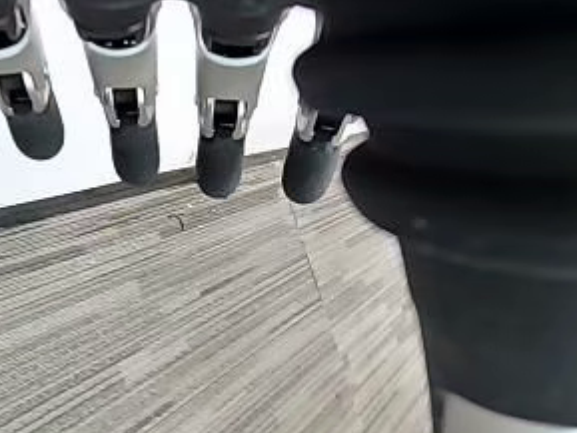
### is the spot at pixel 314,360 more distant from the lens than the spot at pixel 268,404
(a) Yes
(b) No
(a) Yes

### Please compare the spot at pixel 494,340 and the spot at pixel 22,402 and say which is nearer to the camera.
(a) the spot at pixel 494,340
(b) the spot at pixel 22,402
(a) the spot at pixel 494,340

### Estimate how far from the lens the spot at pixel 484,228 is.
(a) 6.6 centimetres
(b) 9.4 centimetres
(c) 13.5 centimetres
(a) 6.6 centimetres

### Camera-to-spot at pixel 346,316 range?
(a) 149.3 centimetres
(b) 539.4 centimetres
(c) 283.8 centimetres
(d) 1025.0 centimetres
(a) 149.3 centimetres

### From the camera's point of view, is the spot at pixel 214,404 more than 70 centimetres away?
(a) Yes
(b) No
(a) Yes

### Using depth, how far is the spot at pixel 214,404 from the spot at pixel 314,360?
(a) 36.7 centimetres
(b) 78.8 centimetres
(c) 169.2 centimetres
(a) 36.7 centimetres

